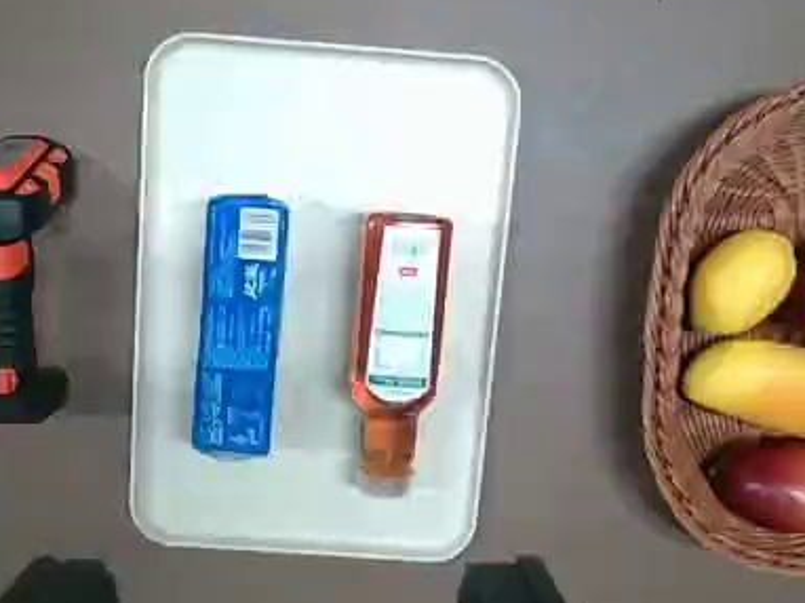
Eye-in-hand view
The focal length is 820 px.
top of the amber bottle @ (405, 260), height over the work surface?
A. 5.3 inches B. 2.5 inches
B. 2.5 inches
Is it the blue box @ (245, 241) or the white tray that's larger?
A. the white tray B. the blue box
A. the white tray
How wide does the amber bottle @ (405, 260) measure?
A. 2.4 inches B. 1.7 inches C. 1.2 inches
A. 2.4 inches
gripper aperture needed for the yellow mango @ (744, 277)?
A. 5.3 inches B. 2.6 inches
B. 2.6 inches
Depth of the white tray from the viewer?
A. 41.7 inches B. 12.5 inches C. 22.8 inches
C. 22.8 inches
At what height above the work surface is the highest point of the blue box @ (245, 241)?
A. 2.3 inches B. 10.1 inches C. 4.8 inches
A. 2.3 inches
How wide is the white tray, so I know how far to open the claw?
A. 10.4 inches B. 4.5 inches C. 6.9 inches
A. 10.4 inches
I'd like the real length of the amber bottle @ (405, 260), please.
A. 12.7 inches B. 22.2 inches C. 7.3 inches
C. 7.3 inches
